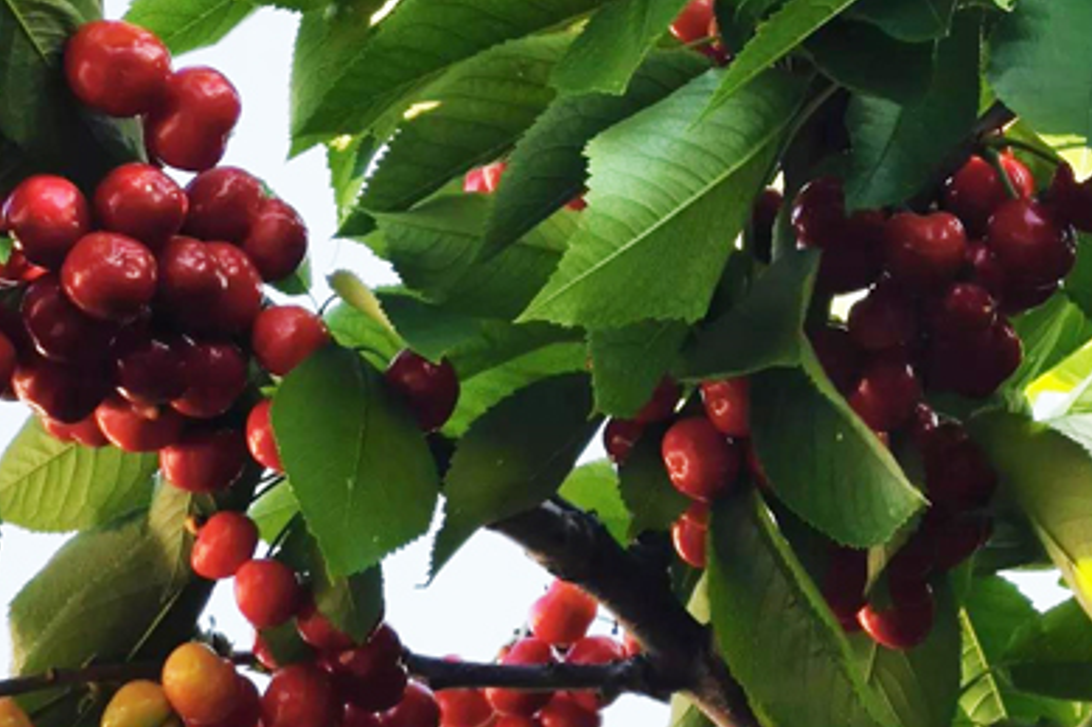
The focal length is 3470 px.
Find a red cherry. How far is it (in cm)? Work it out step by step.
Position in the image: (116, 68)
Edge pixels: (65, 49), (164, 85)
Apparent size = sqrt((164 - 65)^2 + (85 - 49)^2) = 105 px
Physical size ≈ 2.3 cm
Distance = focal length * physical size / apparent size = 3470 * 2.3 / 105 = 76.0 cm
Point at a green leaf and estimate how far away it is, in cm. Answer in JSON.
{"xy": [470, 1], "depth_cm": 71.8}
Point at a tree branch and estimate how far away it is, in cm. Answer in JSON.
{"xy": [661, 632], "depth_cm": 89.2}
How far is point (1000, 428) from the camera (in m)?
0.80
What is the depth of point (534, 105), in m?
0.75
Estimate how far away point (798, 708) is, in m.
0.76
